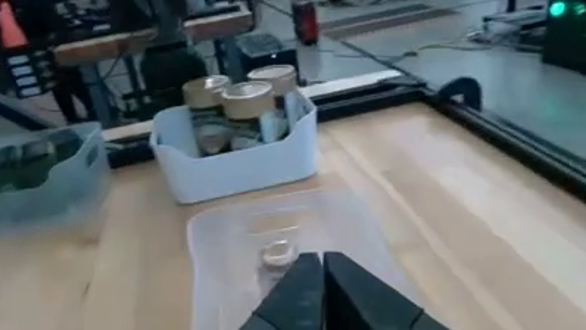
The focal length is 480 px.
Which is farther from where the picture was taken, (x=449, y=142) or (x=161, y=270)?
(x=449, y=142)

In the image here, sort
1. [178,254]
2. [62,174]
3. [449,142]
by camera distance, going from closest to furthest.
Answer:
[178,254], [62,174], [449,142]

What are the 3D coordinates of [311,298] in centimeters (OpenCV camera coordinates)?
(0.3, 2.2, 7.9)

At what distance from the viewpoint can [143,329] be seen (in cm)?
38.8

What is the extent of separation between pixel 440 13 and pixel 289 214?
16.492ft

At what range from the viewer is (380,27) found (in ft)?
16.505

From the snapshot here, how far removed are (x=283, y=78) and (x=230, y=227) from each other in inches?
7.85

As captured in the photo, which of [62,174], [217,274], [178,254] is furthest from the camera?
[62,174]

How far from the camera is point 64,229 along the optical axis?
0.565 meters

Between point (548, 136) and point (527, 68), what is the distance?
3.837 ft

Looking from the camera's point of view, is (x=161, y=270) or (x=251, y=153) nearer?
(x=161, y=270)

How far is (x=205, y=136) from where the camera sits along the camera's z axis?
24.32 inches

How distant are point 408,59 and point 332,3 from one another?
1600 mm

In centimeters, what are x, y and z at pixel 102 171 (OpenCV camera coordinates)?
(-24.8, 0.9, 61.7)

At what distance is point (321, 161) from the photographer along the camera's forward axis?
2.062 feet

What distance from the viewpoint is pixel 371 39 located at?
4.822 meters

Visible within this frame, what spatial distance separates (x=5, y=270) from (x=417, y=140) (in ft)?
1.706

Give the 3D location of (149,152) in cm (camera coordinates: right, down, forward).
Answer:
(-21.7, -1.8, 72.0)

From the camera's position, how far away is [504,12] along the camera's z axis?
435.9 centimetres

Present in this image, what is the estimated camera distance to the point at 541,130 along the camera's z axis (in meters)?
2.537

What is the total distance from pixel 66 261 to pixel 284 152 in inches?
10.51

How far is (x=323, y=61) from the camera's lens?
417.5 centimetres

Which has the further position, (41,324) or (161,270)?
(161,270)
